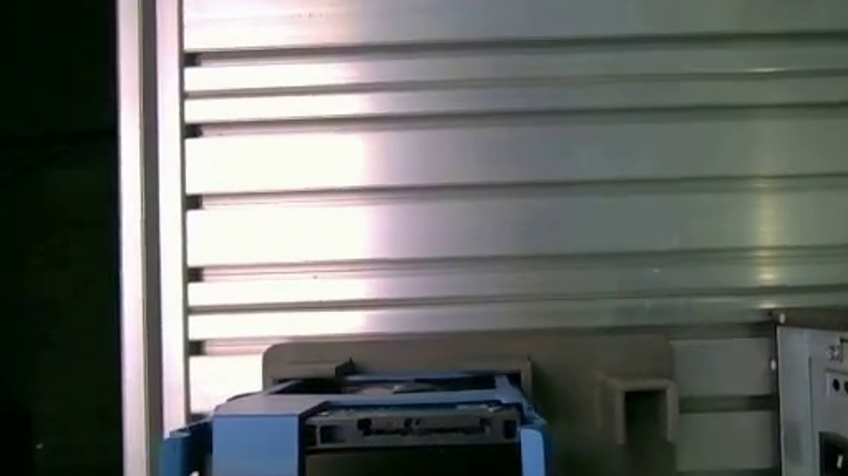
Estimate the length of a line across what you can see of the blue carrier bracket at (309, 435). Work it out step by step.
True size ≈ 11.2 cm
Edge pixels: (167, 440), (547, 428)
Size in the image = √((547 - 167)² + (440 - 428)²) = 380 px
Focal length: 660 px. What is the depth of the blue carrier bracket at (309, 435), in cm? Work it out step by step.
Depth = focal length × true size / size in the image = 660 × 11.2 / 380 = 19.5 cm
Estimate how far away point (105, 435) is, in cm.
115.1
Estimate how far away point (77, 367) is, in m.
1.155
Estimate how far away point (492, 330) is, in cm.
35.5
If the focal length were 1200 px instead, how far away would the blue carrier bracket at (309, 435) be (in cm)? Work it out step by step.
Depth = focal length × true size / size in the image = 1200 × 11.2 / 380 = 35.4 cm
